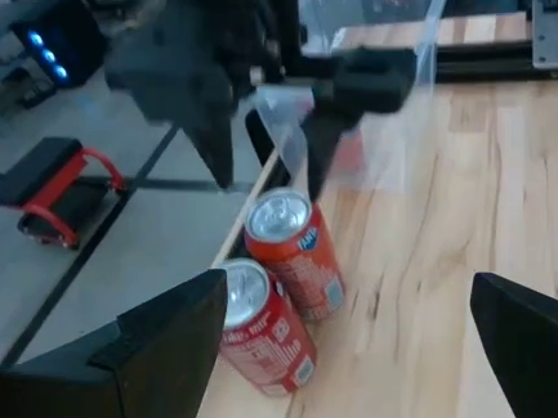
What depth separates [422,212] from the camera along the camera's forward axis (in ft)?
1.442

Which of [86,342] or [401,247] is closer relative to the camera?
[86,342]

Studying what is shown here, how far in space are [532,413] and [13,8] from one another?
3.845m

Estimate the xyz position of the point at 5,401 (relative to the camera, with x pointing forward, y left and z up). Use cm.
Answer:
(4.1, 2.6, -1.8)

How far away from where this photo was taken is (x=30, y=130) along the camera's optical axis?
2.878m

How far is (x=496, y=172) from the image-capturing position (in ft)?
1.457

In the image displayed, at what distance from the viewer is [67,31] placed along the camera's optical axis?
3.062m

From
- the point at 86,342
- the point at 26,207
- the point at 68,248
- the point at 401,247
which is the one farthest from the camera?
the point at 68,248

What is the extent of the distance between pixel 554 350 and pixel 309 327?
332 mm

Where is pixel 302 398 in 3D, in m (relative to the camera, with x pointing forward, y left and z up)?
(0.348, -0.020, -0.161)

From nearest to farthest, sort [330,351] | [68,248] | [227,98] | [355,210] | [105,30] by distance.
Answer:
[227,98] < [330,351] < [355,210] < [68,248] < [105,30]

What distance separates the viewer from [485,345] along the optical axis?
9.6cm

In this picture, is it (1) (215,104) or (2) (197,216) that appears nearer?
(1) (215,104)

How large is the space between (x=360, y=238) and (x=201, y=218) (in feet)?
4.667

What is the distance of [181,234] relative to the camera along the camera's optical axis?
177.3 cm

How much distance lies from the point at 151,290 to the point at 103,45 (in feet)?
8.061

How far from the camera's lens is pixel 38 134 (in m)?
2.803

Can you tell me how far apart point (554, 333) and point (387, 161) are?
398 millimetres

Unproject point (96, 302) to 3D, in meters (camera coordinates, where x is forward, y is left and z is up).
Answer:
(1.655, 0.700, -0.363)

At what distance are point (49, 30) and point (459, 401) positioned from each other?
343.2 cm

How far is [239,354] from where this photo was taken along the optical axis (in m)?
0.291

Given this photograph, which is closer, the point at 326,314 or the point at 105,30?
the point at 326,314

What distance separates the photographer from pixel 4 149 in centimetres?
279.4
